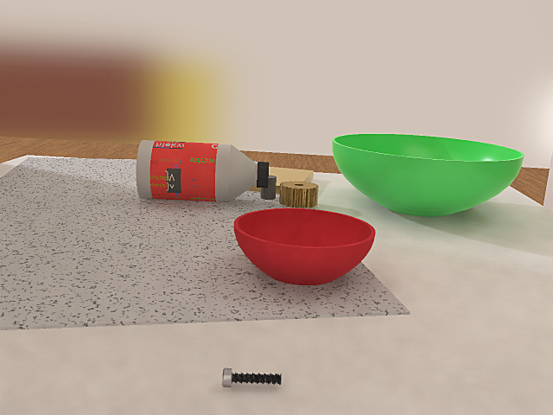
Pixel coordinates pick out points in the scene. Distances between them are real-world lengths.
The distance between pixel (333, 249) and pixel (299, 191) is 26.0 cm.
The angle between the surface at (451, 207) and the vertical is 55°.
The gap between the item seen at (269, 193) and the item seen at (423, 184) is 7.2 cm.
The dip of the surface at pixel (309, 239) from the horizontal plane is 49°.
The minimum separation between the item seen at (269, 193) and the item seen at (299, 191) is 0.9 cm.
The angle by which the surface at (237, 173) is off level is 81°.
